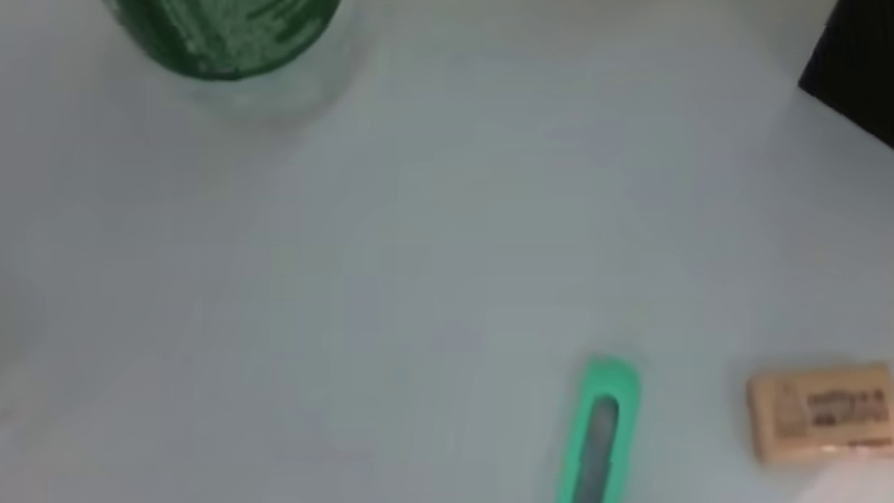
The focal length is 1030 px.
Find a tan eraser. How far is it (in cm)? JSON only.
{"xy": [818, 415], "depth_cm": 24.4}
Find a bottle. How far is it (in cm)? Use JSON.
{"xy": [235, 2], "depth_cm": 22.6}
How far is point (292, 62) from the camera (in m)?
0.255
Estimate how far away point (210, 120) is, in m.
0.284
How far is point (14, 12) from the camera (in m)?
0.295
